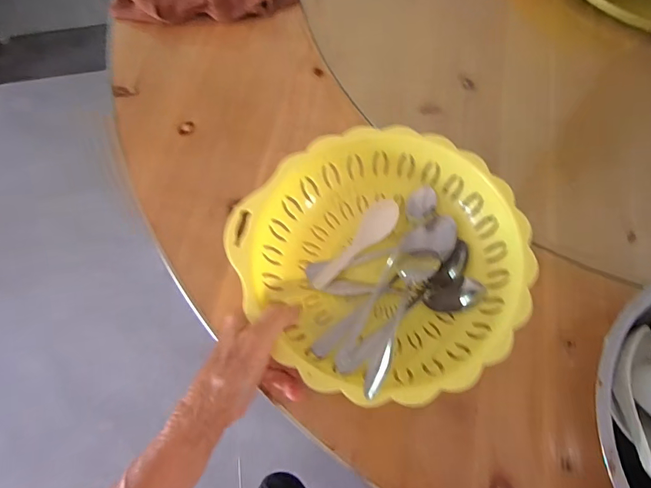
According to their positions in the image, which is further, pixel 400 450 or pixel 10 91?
pixel 10 91

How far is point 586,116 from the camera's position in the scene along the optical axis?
0.47 m

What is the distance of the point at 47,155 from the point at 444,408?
5.227ft

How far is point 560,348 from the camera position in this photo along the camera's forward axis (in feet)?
1.25

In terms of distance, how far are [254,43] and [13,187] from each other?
128.0 cm

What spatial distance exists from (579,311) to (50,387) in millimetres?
1433

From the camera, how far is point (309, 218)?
436 millimetres

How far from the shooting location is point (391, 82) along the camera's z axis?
511 millimetres

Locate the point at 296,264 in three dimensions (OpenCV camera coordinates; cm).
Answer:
(-2.8, 2.1, 42.3)

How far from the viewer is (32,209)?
1468 mm

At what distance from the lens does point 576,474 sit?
347 mm

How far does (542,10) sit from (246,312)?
0.53m

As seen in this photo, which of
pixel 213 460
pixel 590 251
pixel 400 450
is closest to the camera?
pixel 400 450

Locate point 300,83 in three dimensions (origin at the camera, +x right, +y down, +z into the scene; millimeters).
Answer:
(-29, -196, 525)

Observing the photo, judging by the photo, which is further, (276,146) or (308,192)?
(276,146)

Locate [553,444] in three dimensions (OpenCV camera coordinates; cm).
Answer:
(19.8, 17.4, 35.7)

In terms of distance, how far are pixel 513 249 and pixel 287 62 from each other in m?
0.36

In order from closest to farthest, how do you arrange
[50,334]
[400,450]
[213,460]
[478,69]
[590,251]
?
[400,450], [590,251], [478,69], [213,460], [50,334]

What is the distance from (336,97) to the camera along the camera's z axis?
1.688 feet

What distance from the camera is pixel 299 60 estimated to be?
0.54 metres

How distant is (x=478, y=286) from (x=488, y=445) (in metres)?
0.14

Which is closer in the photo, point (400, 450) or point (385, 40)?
point (400, 450)

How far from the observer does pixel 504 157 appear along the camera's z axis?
0.46 meters
